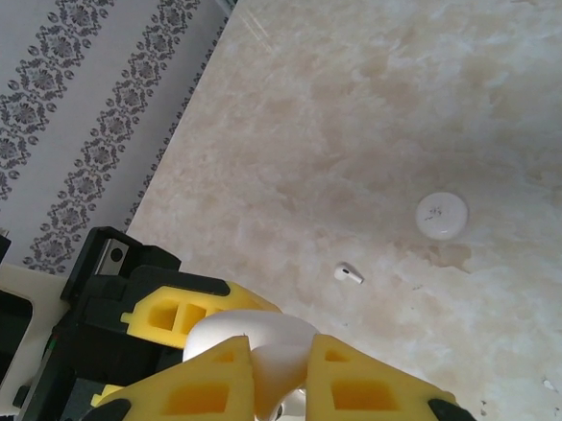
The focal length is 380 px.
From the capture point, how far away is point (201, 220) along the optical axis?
22.65 inches

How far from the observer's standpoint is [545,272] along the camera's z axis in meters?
0.327

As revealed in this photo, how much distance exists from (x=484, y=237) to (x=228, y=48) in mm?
562

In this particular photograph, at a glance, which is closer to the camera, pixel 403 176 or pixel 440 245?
pixel 440 245

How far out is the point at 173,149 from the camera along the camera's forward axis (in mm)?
682

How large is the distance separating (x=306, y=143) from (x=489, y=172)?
0.231m

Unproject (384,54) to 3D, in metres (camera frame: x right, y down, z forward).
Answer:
(0.139, -0.210, 0.507)

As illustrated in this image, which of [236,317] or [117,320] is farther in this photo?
[117,320]

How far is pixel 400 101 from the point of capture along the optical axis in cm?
46.9

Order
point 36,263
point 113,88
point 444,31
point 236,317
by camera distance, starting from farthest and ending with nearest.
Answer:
point 113,88
point 36,263
point 444,31
point 236,317

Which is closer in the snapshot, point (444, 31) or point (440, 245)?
point (440, 245)

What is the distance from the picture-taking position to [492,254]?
0.353 meters

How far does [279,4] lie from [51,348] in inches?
27.02

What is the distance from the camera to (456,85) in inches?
17.17

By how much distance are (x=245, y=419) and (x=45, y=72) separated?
67.6 cm

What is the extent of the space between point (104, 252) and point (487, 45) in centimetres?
46.5

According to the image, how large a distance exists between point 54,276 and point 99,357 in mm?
37

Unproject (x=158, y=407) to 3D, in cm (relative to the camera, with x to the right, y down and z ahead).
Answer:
(-2.1, 3.4, 6.4)

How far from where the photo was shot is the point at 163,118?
0.755 m

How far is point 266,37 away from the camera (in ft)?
2.162

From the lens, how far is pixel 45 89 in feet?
1.912

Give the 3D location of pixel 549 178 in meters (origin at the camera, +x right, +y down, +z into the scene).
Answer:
(0.251, -0.030, 0.352)

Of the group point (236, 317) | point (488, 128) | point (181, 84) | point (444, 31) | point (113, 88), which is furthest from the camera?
point (181, 84)
